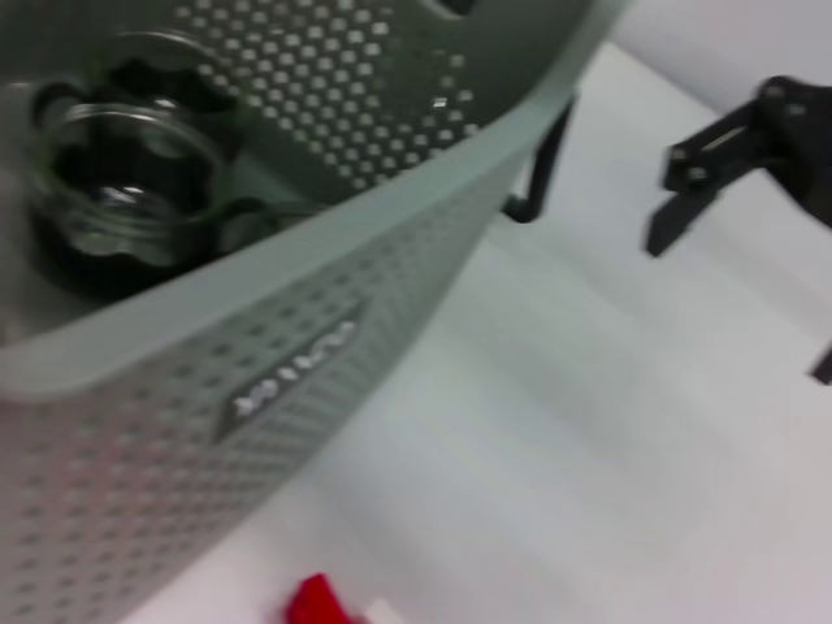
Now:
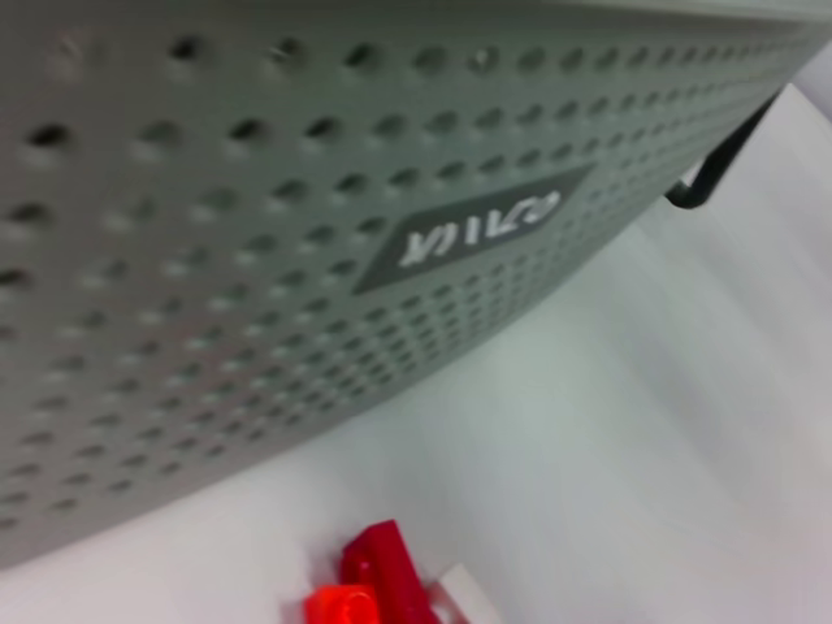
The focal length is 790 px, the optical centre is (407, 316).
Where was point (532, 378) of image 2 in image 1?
[420, 414]
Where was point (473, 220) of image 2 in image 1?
[283, 369]
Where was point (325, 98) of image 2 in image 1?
[129, 385]
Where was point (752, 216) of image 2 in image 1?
[600, 202]
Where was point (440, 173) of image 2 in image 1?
[236, 365]
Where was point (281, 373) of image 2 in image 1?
[182, 507]
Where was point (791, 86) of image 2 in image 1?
[626, 58]
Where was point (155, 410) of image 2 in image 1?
[94, 565]
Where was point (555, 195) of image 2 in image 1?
[347, 323]
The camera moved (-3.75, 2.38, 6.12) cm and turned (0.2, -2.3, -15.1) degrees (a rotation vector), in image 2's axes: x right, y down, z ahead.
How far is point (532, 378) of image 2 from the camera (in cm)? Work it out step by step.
Same point in image 1: (420, 414)
Lens distortion: small
Without the rotation = (420, 414) rotated by (-0.2, 2.3, 15.1) degrees = (425, 421)
Parallax in x = 425 − 532 = -107 px
Pixels from centre = 425 − 407 = 18 px
Depth = (focal length × move right − pixels from centre × move ahead) / parallax = (790 × (-3.75) − 18 × 6.12) / (-107) = (-2962.5 − 110.16) / (-107) = -3072.66 / (-107) = 28.7 cm
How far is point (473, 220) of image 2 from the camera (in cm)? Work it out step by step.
Same point in image 1: (283, 369)
Lens distortion: small
Without the rotation = (283, 369) rotated by (-0.2, 2.3, 15.1) degrees = (305, 342)
Parallax in x = 305 − 473 = -168 px
Pixels from centre = 305 − 407 = -102 px
Depth = (focal length × move right − pixels from centre × move ahead) / parallax = (790 × (-3.75) − (-102) × 6.12) / (-168) = (-2962.5 − (-624.24)) / (-168) = -2338.26 / (-168) = 13.9 cm
